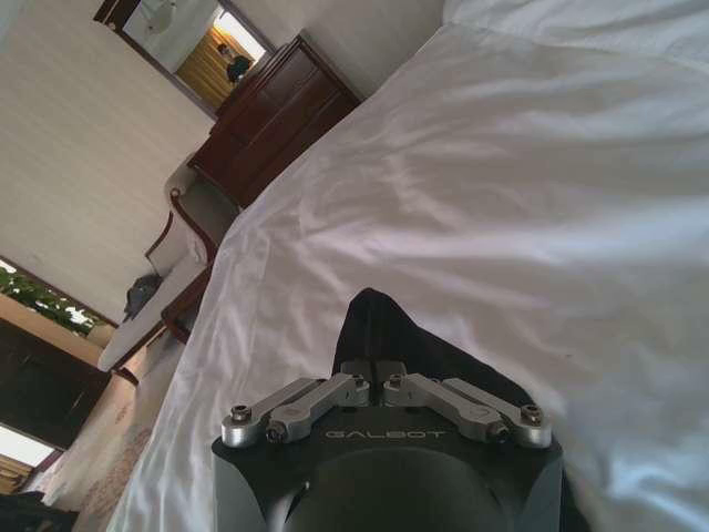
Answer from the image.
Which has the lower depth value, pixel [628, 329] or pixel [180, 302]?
Pixel [628, 329].
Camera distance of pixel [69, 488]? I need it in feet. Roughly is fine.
Around 11 feet.
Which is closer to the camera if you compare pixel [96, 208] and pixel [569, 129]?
Pixel [569, 129].
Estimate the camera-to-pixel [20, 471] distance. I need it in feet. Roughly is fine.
Around 13 feet.
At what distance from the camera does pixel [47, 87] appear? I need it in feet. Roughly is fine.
Around 10 feet.
